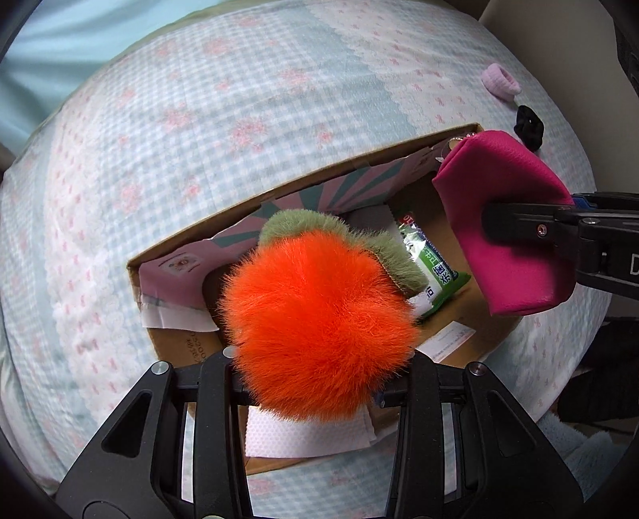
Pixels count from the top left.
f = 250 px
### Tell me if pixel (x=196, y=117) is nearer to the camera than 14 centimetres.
no

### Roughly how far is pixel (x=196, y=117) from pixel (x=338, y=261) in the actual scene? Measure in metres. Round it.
About 0.30 metres apart.

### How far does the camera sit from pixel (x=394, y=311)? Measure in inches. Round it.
That's 3 inches.

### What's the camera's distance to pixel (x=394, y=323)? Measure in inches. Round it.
Roughly 3 inches from the viewpoint.

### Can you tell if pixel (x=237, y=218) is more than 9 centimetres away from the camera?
yes

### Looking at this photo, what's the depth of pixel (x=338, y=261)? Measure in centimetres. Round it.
8 centimetres.

